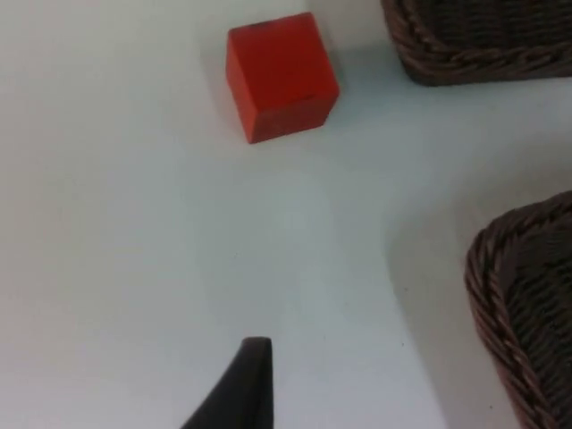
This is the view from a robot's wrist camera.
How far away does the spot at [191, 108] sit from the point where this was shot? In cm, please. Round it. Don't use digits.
thirty-three centimetres
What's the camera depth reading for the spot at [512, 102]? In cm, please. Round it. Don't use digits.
thirty-six centimetres
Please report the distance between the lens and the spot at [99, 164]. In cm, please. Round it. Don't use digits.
thirty-one centimetres
